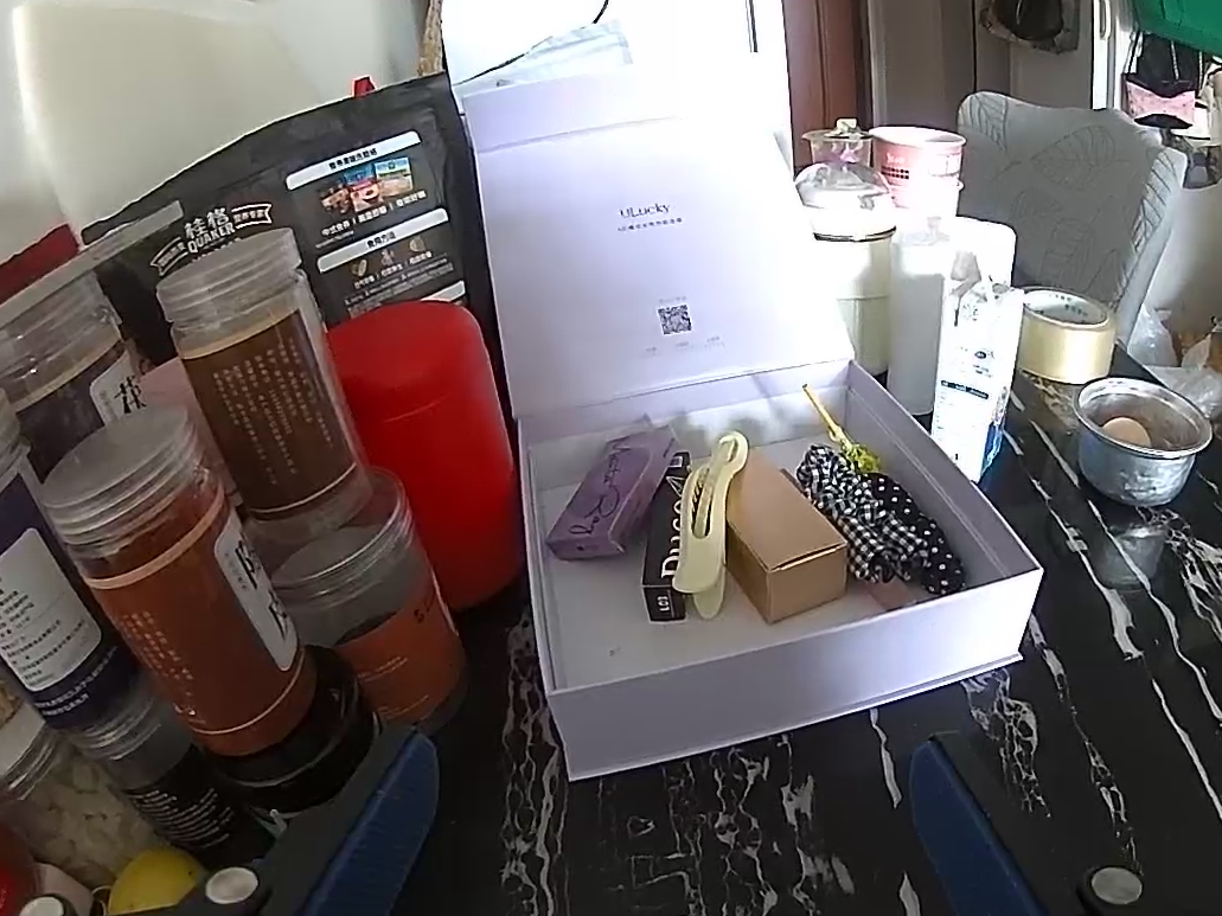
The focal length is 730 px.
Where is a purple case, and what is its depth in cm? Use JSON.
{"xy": [612, 497], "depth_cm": 40.5}
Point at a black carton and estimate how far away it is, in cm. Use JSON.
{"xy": [667, 556], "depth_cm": 37.1}
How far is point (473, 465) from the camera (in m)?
0.359
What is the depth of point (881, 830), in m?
0.272
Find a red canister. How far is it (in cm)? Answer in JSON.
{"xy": [422, 437], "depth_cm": 32.9}
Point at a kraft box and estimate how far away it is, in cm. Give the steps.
Pixel: (784, 526)
Edges: (726, 491), (826, 604)
Size in the image = sqrt((826 - 726)**2 + (604 - 491)**2) = 151 px
True size ~ 7.9 cm
Distance from the camera = focal length * true size / size in the image = 730 * 7.9 / 151 = 38.2 cm
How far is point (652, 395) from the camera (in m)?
0.450
